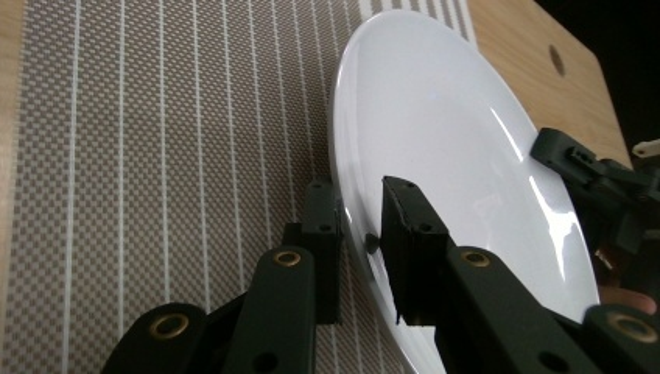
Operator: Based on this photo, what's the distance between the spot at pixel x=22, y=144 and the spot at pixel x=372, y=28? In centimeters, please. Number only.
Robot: 14
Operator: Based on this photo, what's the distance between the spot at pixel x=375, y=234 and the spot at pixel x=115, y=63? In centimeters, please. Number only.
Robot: 10
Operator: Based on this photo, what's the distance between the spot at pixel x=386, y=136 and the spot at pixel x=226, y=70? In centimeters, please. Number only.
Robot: 8
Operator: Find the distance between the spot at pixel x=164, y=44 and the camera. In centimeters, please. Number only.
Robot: 13
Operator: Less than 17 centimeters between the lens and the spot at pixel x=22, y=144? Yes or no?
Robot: Yes
